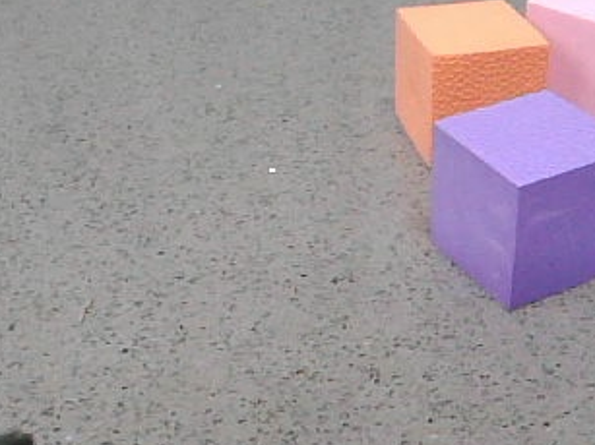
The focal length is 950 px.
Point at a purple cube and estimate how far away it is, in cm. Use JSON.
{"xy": [532, 182], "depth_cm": 35.2}
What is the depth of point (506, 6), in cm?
48.6
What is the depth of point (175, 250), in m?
0.416
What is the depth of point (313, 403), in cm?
34.1
